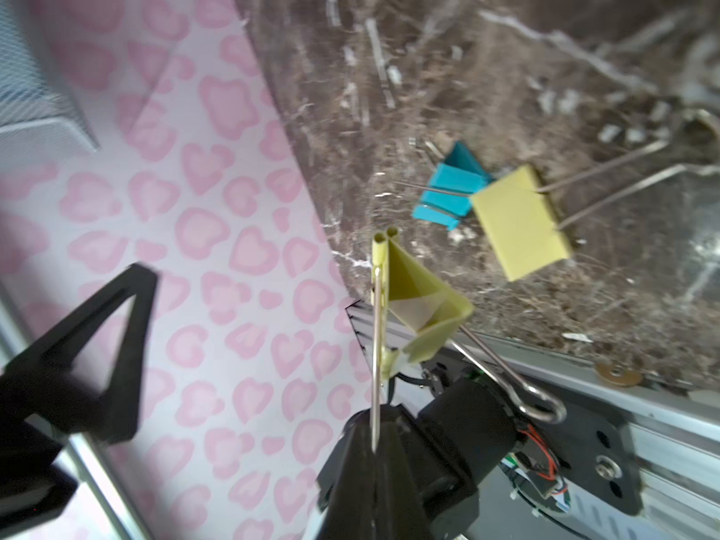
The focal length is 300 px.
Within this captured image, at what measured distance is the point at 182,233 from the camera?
0.45 metres

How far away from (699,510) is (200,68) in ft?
2.12

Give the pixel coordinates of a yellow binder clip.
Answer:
[412,299]

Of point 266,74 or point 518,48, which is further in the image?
point 266,74

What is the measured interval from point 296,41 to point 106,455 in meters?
0.54

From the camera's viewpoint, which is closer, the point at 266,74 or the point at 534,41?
the point at 534,41

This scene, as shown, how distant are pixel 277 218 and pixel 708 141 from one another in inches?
18.72

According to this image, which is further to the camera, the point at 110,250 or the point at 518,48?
the point at 110,250

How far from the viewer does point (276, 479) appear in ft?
1.66

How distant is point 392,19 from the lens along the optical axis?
202 millimetres

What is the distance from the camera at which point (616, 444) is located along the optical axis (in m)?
0.17

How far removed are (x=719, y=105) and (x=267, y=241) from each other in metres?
0.48

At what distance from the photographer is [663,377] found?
0.14m

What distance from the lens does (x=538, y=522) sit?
27.5 centimetres

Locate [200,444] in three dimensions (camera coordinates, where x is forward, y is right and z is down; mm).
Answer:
(461, -240, 245)

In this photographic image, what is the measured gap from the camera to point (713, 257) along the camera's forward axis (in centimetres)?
11.2

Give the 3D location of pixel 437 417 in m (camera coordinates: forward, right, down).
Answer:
(0.231, 0.060, 0.106)

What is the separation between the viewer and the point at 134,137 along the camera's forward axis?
16.74 inches
